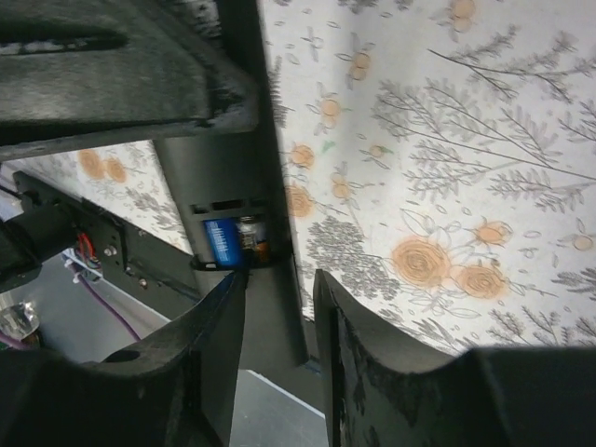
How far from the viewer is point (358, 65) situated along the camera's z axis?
0.831ft

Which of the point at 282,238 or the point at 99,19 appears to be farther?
the point at 282,238

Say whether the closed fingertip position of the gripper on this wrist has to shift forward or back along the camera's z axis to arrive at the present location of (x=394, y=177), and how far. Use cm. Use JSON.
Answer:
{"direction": "forward", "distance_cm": 12.8}

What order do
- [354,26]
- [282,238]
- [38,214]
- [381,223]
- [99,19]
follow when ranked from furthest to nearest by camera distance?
1. [38,214]
2. [381,223]
3. [354,26]
4. [282,238]
5. [99,19]

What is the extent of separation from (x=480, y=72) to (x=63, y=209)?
18.46 inches

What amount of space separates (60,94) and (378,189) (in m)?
0.22

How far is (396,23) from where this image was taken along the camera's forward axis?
0.764ft

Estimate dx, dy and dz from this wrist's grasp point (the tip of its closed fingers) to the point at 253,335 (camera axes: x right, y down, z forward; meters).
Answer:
(-0.010, 0.024, 0.009)

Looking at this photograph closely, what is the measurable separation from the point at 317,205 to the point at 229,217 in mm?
190

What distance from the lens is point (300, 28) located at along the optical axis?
0.26m

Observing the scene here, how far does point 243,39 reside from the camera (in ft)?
0.34

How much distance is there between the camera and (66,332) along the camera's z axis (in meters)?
0.70

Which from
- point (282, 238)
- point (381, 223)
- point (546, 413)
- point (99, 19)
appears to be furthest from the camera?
point (381, 223)

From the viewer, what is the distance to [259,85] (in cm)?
10.8

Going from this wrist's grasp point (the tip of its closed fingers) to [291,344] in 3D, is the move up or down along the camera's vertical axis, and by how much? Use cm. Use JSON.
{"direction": "down", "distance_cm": 2.9}

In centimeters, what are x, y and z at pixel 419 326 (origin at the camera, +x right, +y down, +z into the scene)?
(9.6, 8.2, 32.4)

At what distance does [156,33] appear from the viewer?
0.09 m

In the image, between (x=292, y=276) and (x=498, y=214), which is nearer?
(x=292, y=276)

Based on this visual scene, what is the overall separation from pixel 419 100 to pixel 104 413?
245 millimetres

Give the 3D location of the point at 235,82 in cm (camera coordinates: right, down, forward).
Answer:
(-1.6, -3.5, 10.1)

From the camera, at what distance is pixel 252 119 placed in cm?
10.6

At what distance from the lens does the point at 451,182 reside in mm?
260

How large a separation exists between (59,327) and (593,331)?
2.526 feet

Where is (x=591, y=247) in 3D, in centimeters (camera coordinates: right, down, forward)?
(17.1, 1.4, 23.9)

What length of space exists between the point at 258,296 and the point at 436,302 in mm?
199

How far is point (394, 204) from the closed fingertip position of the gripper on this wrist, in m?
0.16

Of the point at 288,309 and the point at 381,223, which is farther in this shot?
the point at 381,223
